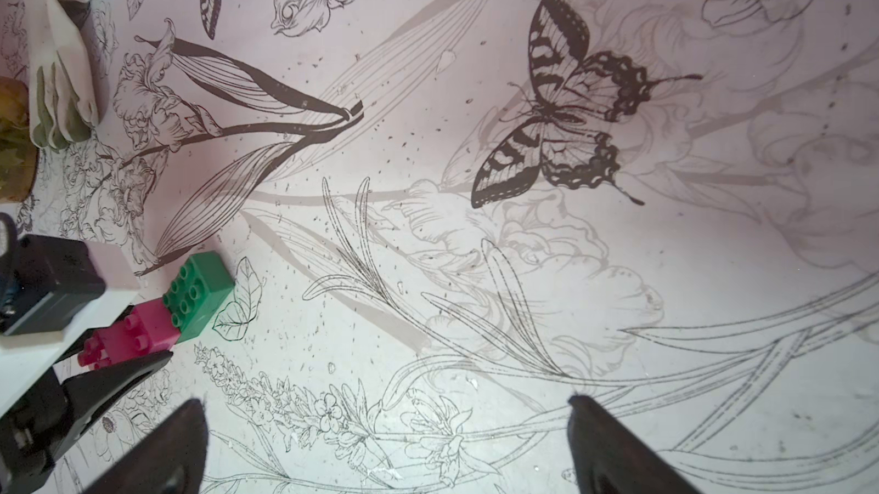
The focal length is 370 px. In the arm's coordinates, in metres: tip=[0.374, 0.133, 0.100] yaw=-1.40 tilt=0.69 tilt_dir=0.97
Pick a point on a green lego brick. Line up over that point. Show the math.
Green lego brick: pixel (203, 283)
Spot straight below the gripper: (488, 325)
Error right in the image ≈ -0.189 m
Error up in the image ≈ 0.002 m
Image right, in the arm's axes = (cos(yaw), sin(yaw)) = (cos(-1.40), sin(-1.40)) = (0.170, -0.985)
Image up, in the arm's axes = (-sin(yaw), cos(yaw)) = (0.985, 0.170)
Move = error right * image right + error up * image up = -0.189 * (0.170, -0.985) + 0.002 * (0.985, 0.170) = (-0.030, 0.187) m
New position = tip + move = (0.374, 0.133) + (-0.030, 0.187) = (0.344, 0.320) m
Distance to move = sqrt((-0.030)^2 + 0.187^2) = 0.189 m
Lined up already (within 0.02 m)? 0.189 >= 0.02, so no
